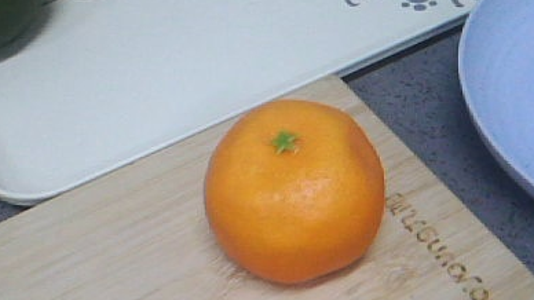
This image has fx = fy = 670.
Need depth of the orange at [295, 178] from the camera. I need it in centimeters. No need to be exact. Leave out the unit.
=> 26
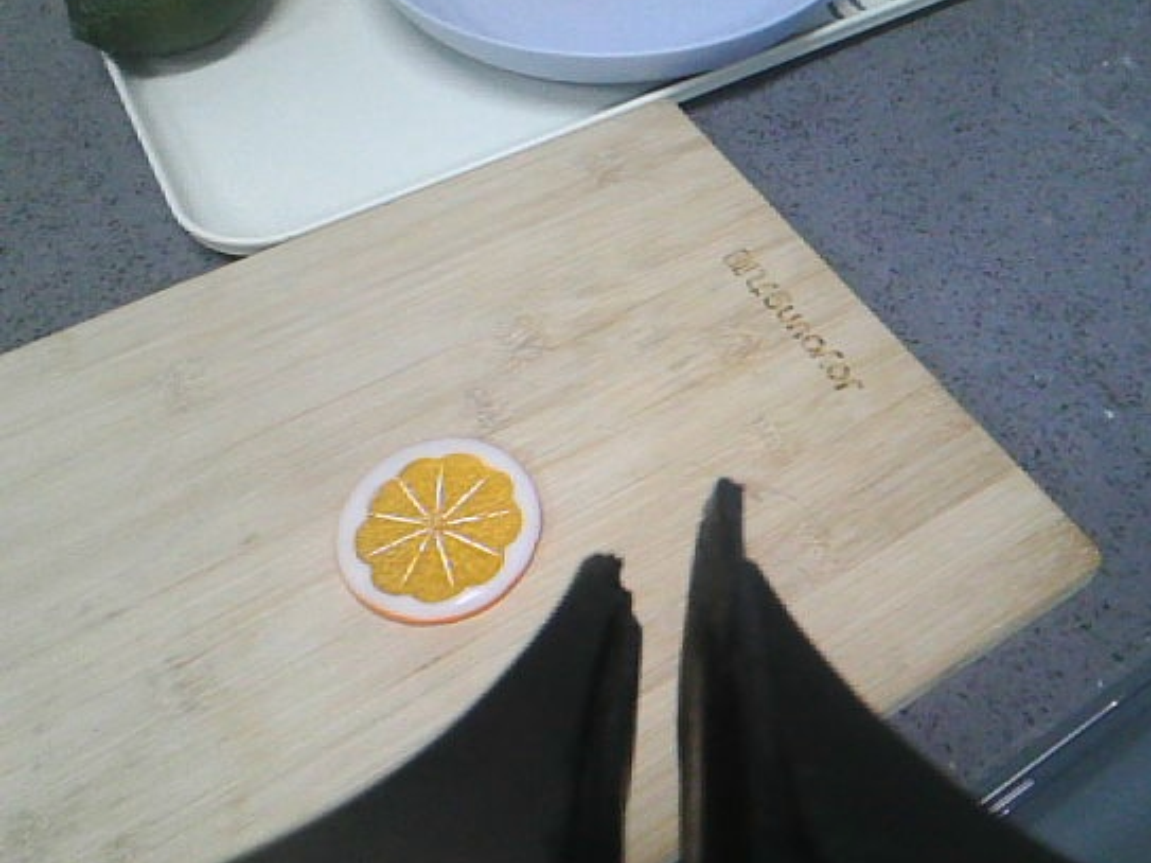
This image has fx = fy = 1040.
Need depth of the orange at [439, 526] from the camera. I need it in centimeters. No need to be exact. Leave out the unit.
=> 30
